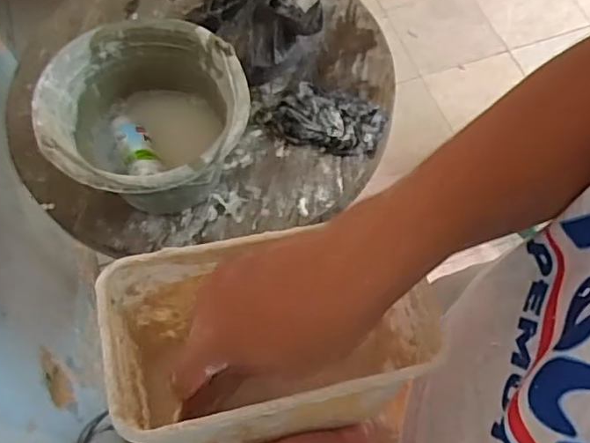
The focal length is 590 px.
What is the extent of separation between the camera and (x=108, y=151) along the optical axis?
0.796 meters

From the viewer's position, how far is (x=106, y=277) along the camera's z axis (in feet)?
1.142

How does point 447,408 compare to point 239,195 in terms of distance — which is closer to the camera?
point 447,408

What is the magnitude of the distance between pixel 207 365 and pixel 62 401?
3.088ft

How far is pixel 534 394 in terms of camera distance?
0.950 ft

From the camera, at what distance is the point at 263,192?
2.674 feet

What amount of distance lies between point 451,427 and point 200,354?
0.602 feet

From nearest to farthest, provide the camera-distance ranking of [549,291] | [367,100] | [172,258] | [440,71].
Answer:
[549,291]
[172,258]
[367,100]
[440,71]

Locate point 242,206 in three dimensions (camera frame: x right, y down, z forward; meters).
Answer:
(-0.073, -0.021, 0.812)

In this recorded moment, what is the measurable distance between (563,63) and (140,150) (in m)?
0.550

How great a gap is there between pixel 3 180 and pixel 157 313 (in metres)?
0.903

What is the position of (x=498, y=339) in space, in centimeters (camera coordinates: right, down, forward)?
(12.4, 7.2, 35.6)

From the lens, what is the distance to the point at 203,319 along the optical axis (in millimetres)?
294

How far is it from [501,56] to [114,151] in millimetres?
1495

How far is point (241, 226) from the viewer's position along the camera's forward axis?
2.606 ft

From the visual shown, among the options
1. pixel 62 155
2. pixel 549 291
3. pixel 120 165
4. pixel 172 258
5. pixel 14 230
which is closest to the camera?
pixel 549 291

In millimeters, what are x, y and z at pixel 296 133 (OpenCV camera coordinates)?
(3, -127, 854)

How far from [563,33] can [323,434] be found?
6.614ft

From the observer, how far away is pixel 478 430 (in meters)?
0.339

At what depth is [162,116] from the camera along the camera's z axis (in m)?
0.819

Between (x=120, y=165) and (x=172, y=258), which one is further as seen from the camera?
(x=120, y=165)

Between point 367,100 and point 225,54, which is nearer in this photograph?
point 225,54

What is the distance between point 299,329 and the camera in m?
0.291
